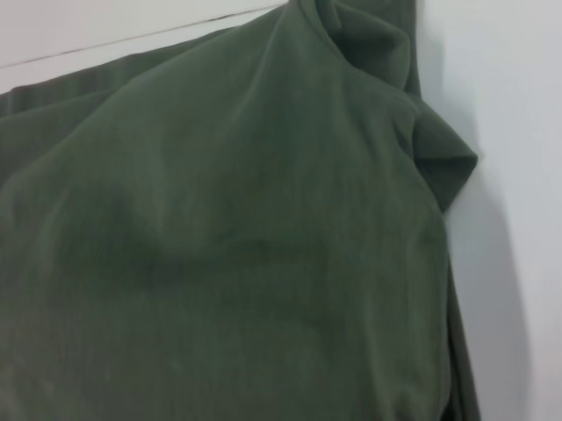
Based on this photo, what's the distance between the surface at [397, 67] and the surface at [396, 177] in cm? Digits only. 5.9
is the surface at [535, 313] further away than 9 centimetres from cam Yes
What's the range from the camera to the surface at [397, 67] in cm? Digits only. 24.2
